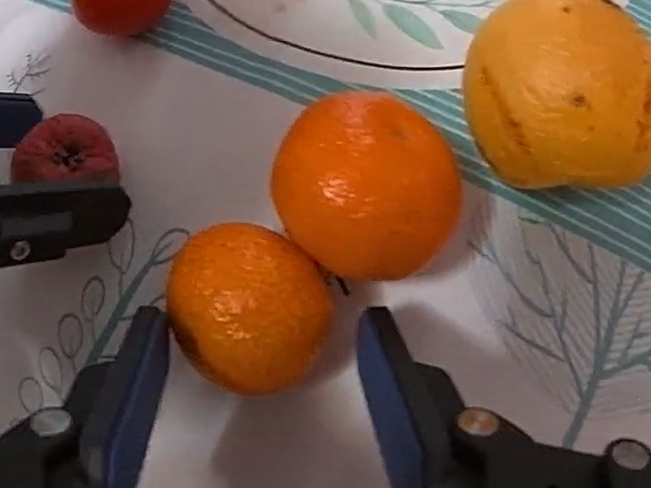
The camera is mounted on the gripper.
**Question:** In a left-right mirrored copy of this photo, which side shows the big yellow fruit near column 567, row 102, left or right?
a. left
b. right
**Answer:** a. left

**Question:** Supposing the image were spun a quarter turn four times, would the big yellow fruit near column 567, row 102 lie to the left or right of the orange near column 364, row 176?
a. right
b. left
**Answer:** a. right

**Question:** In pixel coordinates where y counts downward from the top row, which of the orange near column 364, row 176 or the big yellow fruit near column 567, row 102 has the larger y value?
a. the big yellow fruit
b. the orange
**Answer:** b. the orange

